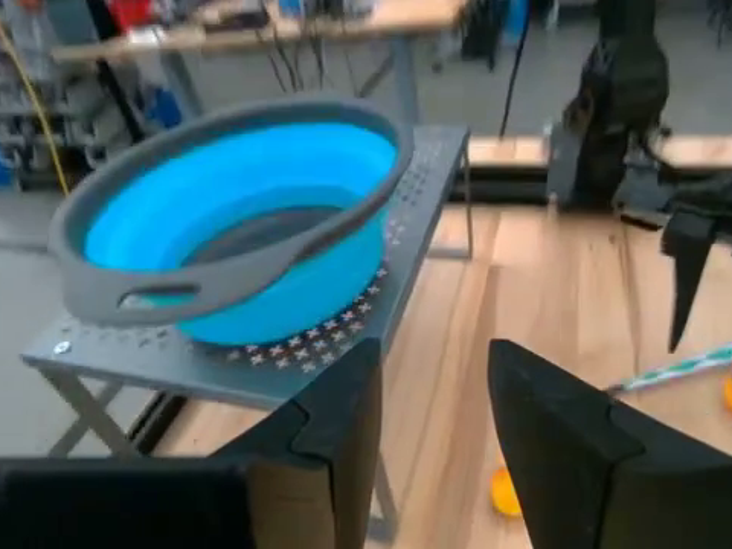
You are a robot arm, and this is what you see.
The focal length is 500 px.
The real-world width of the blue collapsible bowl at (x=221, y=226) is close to 151 millimeters.
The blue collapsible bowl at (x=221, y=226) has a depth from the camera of 353 millimeters.
